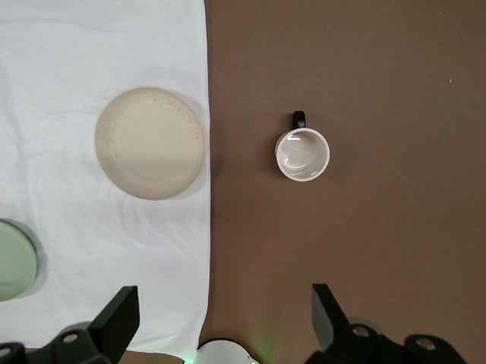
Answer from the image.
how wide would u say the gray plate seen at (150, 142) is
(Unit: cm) 22.7 cm.
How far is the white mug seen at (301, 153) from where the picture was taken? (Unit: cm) 60.7 cm.
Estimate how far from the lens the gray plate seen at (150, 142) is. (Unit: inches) 23.7 in.
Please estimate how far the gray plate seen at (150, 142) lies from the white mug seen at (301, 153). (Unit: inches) 12.3 in.
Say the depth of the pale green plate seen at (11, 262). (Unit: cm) 66.6 cm.
